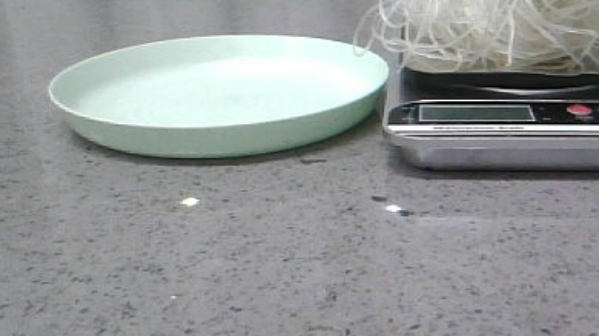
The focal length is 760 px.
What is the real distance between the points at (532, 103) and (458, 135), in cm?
5.5
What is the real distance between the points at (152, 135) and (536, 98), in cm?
18.7
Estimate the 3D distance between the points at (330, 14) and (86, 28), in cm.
26.1
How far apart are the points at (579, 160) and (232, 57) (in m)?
0.270
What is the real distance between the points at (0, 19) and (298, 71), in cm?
54.7
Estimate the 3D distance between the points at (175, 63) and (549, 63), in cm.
25.6
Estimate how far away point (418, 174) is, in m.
0.350
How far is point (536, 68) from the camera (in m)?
0.372
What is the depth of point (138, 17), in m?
0.840
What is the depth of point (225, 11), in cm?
78.3
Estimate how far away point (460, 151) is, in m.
0.333
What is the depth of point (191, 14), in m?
0.772
